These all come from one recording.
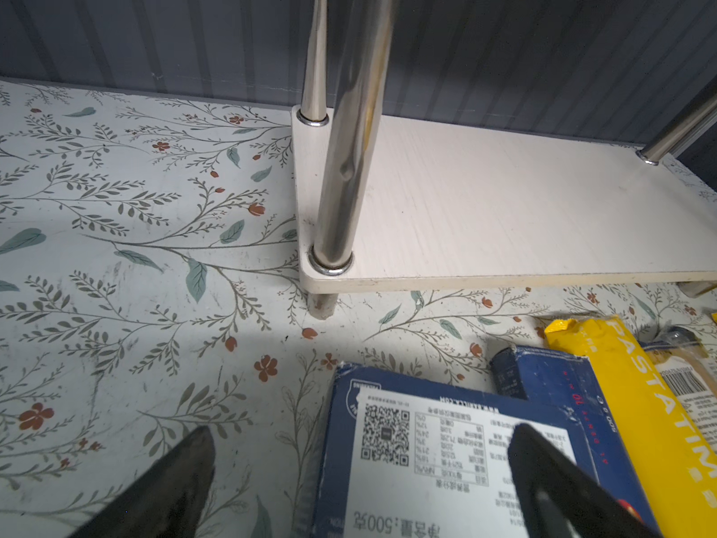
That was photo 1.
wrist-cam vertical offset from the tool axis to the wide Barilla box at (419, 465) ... down by 4.4 cm
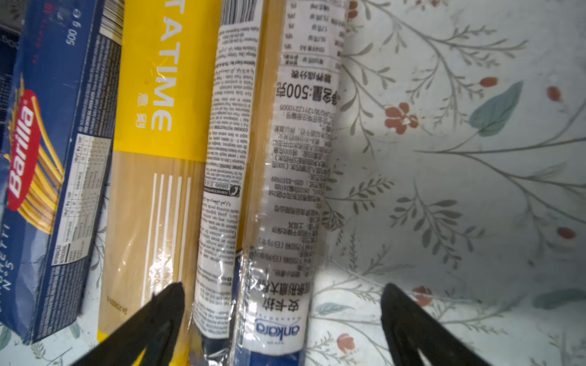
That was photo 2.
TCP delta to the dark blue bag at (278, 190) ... left by 0.1 cm, then up by 2.8 cm, then forward by 4.1 cm
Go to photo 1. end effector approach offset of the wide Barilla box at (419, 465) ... 2.1 cm
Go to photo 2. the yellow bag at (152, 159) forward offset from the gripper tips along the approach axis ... 6.5 cm
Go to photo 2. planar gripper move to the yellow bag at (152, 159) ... left by 8.3 cm, then up by 3.8 cm
